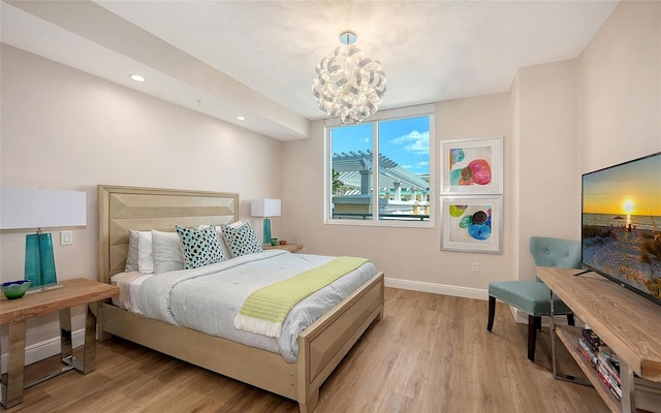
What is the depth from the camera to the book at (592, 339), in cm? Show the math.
Opposite edges: (583, 329), (600, 346)
Real span across the line of sight ≈ 14.8 cm
Span in the image = √((600 - 583)² + (346 - 329)²) = 24 px
Focal length ≈ 280 px
Distance from the camera = focal length · real span / span in the image = 280 · 14.8 / 24 = 172.7 cm
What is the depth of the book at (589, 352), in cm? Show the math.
Opposite edges: (578, 340), (597, 362)
Real span across the line of sight ≈ 18.1 cm
Span in the image = √((597 - 578)² + (362 - 340)²) = 29 px
Distance from the camera = focal length · real span / span in the image = 280 · 18.1 / 29 = 174.8 cm
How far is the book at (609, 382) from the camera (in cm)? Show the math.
Opposite edges: (597, 364), (621, 396)
Real span across the line of sight ≈ 20.5 cm
Span in the image = √((621 - 597)² + (396 - 364)²) = 40 px
Distance from the camera = focal length · real span / span in the image = 280 · 20.5 / 40 = 143.5 cm
